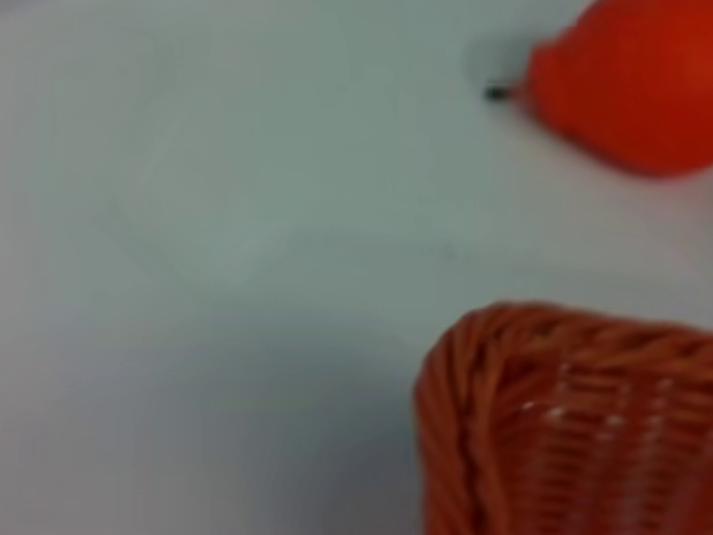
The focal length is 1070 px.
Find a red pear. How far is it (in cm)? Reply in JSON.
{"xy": [650, 73], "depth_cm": 43.0}
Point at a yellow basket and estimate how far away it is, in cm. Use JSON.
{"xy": [641, 468], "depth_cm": 30.7}
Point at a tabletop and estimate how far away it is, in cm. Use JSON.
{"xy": [113, 241], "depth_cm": 37.0}
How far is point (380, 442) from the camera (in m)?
0.336
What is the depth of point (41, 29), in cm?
44.2
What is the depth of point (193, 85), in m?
0.440
